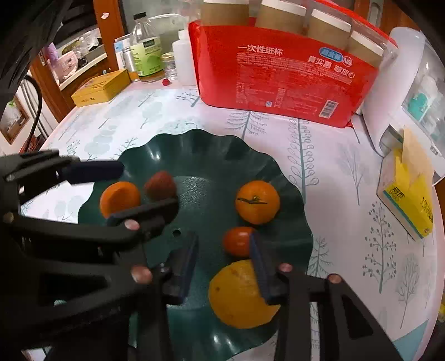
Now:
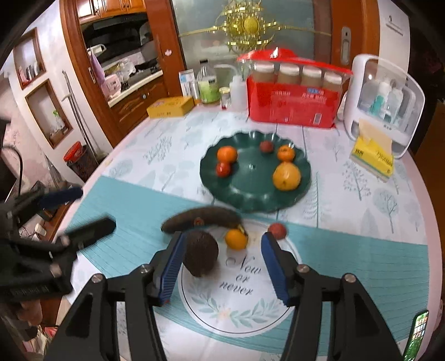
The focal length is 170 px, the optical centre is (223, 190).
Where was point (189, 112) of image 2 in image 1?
[118, 94]
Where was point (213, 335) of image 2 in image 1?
out of view
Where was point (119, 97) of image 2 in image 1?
[73, 76]
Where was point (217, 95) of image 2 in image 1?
[158, 64]
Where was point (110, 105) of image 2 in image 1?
[61, 88]
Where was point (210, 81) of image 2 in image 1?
[146, 43]
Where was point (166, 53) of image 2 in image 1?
[102, 16]
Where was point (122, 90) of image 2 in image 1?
[79, 68]
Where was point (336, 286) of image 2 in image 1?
on the gripper
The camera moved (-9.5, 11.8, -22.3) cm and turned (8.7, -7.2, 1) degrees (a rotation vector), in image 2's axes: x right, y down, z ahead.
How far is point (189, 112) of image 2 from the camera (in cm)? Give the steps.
Match in image 1: (118, 94)
Lens distortion: too large to triangulate
Depth ~ 61.1 cm
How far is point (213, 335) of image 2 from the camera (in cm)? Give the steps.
Match in image 1: out of view, so can't triangulate
Depth ~ 18.8 cm
